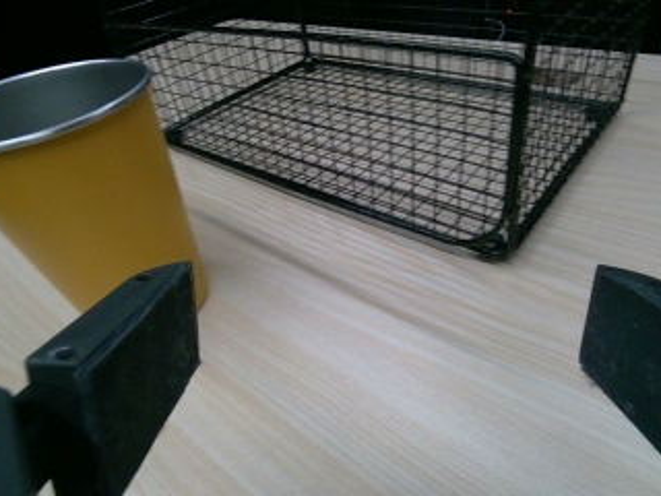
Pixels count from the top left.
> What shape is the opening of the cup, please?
The opening of the cup is round.
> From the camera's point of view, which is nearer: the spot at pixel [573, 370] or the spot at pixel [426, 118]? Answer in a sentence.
The spot at pixel [573, 370] is nearer the lens.
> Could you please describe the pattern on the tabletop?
The tabletop has a light wood-grain pattern with fine streaks.
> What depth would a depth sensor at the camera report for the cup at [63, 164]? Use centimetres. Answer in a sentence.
It's about 15.2 cm away.
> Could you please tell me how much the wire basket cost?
Sorry, I can't tell from the photo.
